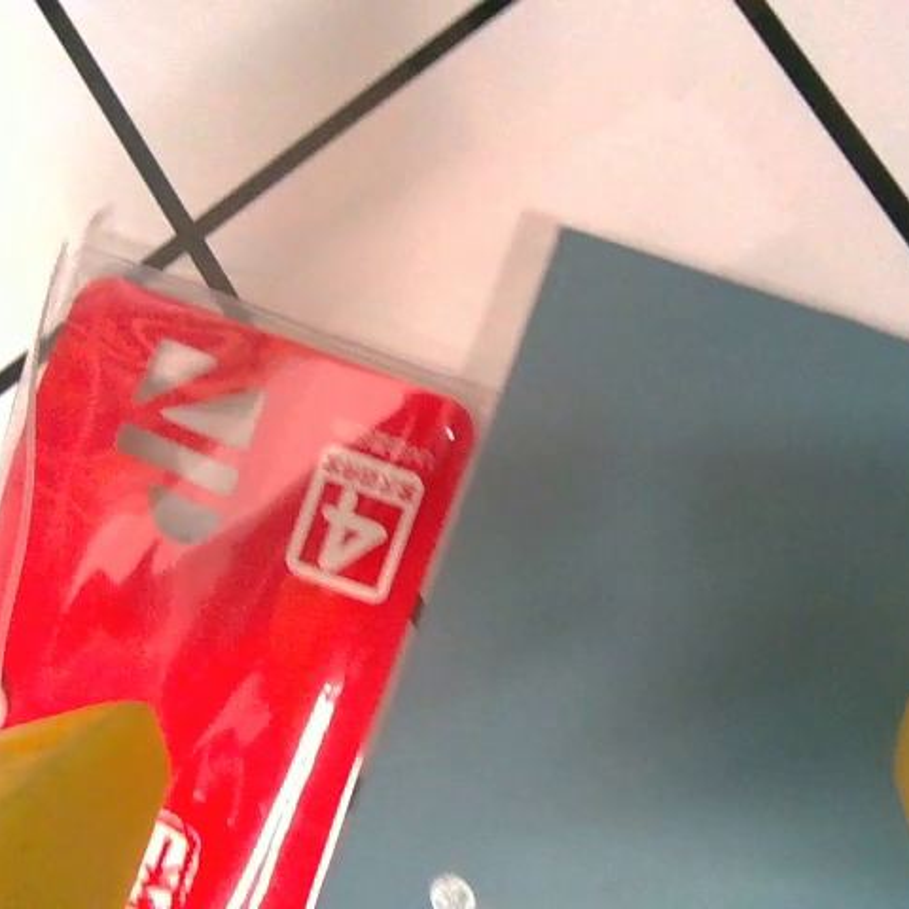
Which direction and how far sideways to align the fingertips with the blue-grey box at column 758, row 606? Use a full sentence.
Compared with the fingertips, the blue-grey box at column 758, row 606 sits off to the side by 3.7 centimetres to the right.
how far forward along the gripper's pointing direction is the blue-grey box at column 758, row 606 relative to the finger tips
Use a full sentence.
Along the gripper's pointing direction, the blue-grey box at column 758, row 606 lies ahead of the fingertips by 2.9 centimetres.
